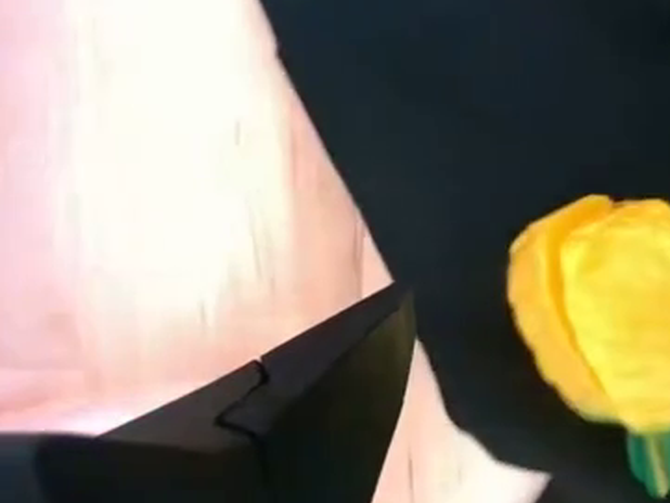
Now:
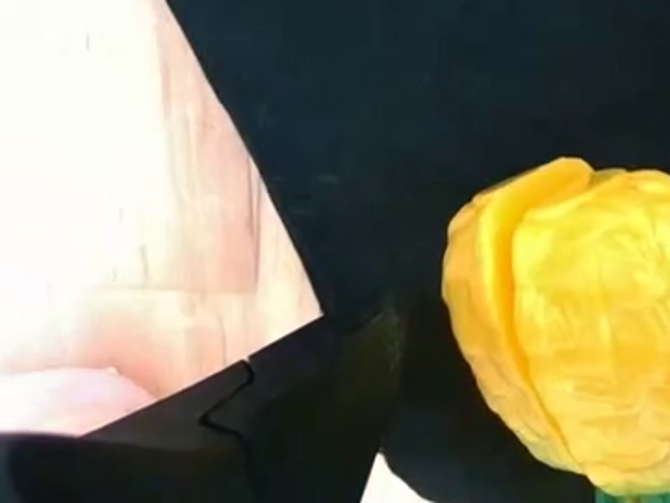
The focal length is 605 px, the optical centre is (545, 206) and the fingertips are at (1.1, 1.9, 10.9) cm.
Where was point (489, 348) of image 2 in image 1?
[544, 325]
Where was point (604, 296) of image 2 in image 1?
[626, 287]
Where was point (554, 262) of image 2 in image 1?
[588, 264]
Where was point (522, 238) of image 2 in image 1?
[566, 250]
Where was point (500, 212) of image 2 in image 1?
[549, 234]
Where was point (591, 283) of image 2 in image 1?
[616, 278]
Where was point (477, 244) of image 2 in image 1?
[535, 256]
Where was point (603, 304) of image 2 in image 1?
[626, 293]
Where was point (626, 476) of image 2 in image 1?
[649, 414]
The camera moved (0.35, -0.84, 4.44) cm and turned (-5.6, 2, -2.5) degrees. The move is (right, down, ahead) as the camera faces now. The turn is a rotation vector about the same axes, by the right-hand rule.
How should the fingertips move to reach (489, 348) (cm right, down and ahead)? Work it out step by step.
In image 1: (544, 325)
Lens distortion: small
With the camera's turn undone = (544, 325) rotated by (5.6, -2, 2.5) degrees = (519, 264)
Parallax in y = 264 − 348 = -84 px
Pixels from centre = 264 − 206 = 58 px
Depth = (focal length × move down − pixels from centre × move ahead) ÷ parallax = (605 × (-0.84) − 58 × 4.44) ÷ (-84) = (-508.2 − 257.52) ÷ (-84) = -765.72 ÷ (-84) = 9.1 cm
Right of the camera = (x − centre x) × depth ÷ focal length = (489 − 545) × 9.1 ÷ 605 = -0.8 cm
Down from the camera = (y − centre y) × depth ÷ focal length = (348 − 206) × 9.1 ÷ 605 = 2.1 cm
Offset = (right, down, depth) − fingertips = (-0.8, 2.1, 9.1) − (1.1, 1.9, 10.9) = (-1.9, 0.2, -1.8) cm
Between the fingers? yes
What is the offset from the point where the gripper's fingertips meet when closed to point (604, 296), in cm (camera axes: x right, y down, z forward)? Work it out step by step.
In image 1: (626, 287)
Lens distortion: small
With the camera's turn undone = (626, 287) rotated by (5.6, -2, 2.5) degrees = (602, 230)
Parallax in y = 230 − 296 = -66 px
Pixels from centre = 230 − 206 = 24 px
Depth = (focal length × move down − pixels from centre × move ahead) ÷ parallax = (605 × (-0.84) − 24 × 4.44) ÷ (-66) = (-508.2 − 106.56) ÷ (-66) = -614.76 ÷ (-66) = 9.3 cm
Right of the camera = (x − centre x) × depth ÷ focal length = (604 − 545) × 9.3 ÷ 605 = 0.9 cm
Down from the camera = (y − centre y) × depth ÷ focal length = (296 − 206) × 9.3 ÷ 605 = 1.4 cm
Offset = (right, down, depth) − fingertips = (0.9, 1.4, 9.3) − (1.1, 1.9, 10.9) = (-0.2, -0.5, -1.6) cm
Between the fingers? yes
